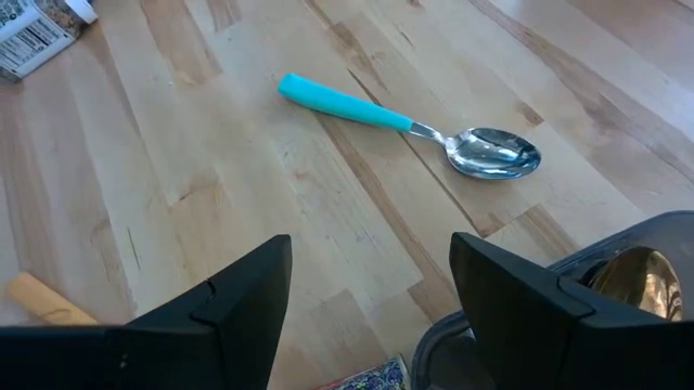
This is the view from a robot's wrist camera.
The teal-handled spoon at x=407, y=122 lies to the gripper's right.
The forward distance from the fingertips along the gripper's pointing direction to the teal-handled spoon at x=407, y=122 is 6.0in.
